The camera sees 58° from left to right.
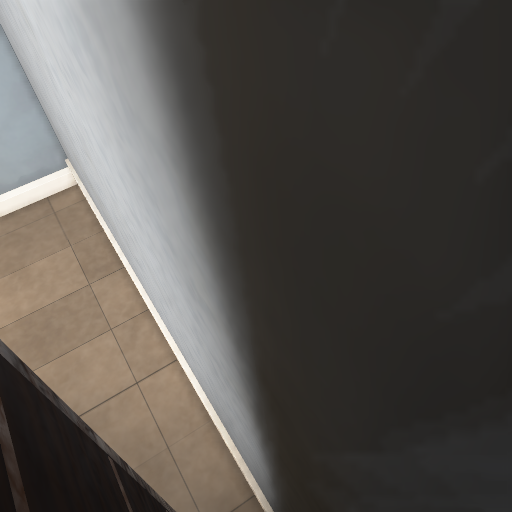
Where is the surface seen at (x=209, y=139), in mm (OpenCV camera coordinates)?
(-28, -71, 281)

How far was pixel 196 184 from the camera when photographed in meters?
0.36

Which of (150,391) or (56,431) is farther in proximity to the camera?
(150,391)

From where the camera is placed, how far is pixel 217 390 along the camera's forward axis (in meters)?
1.11

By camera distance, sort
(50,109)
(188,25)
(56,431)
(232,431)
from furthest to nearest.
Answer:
(50,109)
(232,431)
(56,431)
(188,25)

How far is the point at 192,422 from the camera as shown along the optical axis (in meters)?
1.70

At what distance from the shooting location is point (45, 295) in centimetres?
215.8

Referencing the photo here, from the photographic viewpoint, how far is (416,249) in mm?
150

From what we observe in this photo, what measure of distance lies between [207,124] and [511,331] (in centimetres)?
20.0

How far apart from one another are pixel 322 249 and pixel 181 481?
1594mm

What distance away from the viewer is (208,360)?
0.96 m

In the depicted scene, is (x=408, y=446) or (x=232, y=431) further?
(x=232, y=431)

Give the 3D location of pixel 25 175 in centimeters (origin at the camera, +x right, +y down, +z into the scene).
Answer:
(-131.3, -45.9, 261.9)

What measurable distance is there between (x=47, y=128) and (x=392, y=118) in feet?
9.01

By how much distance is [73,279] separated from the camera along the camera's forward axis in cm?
220.5

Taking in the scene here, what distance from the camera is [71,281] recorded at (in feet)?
7.21

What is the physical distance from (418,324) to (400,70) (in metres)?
0.09

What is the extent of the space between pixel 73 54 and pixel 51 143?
2.21 metres

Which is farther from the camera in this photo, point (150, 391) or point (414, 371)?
point (150, 391)

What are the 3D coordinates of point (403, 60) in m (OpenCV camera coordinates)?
(0.038, -0.050, 0.117)

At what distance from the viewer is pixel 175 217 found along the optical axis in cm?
50.8

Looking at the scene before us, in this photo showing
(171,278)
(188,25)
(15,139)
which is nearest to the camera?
(188,25)

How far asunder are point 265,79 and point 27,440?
357 millimetres
